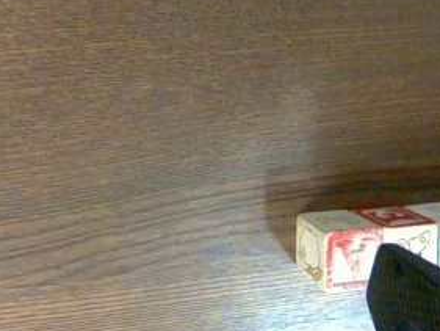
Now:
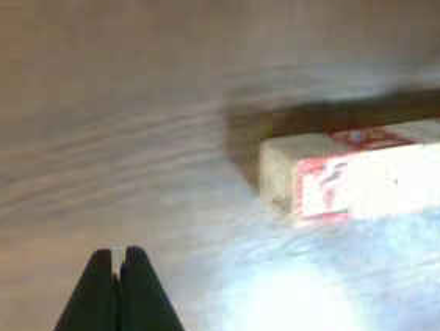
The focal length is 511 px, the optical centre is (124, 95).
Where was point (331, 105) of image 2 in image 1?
[359, 185]
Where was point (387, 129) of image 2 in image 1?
[410, 208]
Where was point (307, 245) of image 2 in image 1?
[338, 311]
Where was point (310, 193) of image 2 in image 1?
[339, 263]
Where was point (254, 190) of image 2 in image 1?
[290, 257]
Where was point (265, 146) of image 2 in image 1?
[300, 219]
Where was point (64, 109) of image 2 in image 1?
[130, 181]
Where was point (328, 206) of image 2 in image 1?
[354, 275]
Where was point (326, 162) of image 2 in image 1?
[353, 236]
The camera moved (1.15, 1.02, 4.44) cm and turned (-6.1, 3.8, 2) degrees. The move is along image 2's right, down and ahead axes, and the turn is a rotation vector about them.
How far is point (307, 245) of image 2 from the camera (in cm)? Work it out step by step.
In image 1: (338, 311)
Lens distortion: small
Without the rotation = (338, 311) rotated by (6.1, -3.8, -2) degrees = (298, 239)
Parallax in x = 298 - 307 = -9 px, too small to triangulate
Depth by eye ≈ 25.1 cm
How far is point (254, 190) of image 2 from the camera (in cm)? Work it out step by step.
In image 1: (290, 257)
Lens distortion: small
Without the rotation = (290, 257) rotated by (6.1, -3.8, -2) degrees = (254, 191)
Parallax in y = 191 - 190 = 1 px, too small to triangulate
Depth by eye ≈ 23.8 cm
